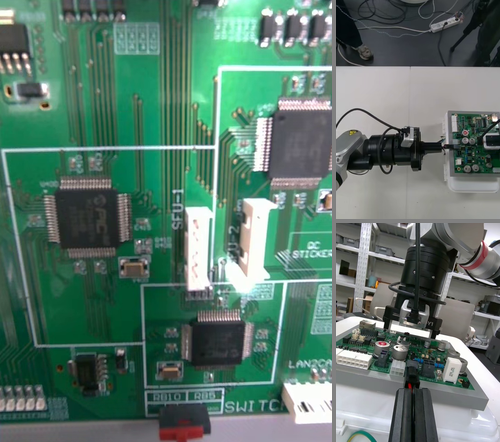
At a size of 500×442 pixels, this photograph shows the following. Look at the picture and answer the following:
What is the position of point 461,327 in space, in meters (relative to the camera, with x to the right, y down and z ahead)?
(0.605, -0.055, 1.799)

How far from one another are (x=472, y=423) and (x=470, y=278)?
8.692 feet

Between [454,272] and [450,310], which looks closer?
[450,310]

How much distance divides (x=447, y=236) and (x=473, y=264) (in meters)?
0.12

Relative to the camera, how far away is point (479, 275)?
0.33 meters

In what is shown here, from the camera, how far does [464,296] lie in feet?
9.61

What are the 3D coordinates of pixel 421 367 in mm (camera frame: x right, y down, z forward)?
(5, 41, 156)

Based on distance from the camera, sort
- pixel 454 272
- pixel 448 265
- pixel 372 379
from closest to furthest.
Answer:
1. pixel 372 379
2. pixel 448 265
3. pixel 454 272

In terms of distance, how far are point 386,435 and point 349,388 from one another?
0.213 ft

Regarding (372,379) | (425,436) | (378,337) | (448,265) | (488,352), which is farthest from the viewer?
(488,352)

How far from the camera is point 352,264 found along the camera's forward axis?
2481mm

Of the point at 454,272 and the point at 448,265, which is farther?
the point at 454,272

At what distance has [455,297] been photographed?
2.92 meters

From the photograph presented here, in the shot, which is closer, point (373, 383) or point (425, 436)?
point (425, 436)

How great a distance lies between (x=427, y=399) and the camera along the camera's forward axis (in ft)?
0.32

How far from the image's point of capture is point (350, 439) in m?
0.15

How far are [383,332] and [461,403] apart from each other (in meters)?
0.18

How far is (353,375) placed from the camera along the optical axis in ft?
0.42

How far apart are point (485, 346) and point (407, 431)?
3.14 m

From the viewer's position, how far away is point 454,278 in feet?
8.88

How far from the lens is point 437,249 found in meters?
0.23

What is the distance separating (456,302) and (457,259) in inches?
64.90

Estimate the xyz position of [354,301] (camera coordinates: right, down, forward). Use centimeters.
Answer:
(-101.3, -50.5, 218.3)
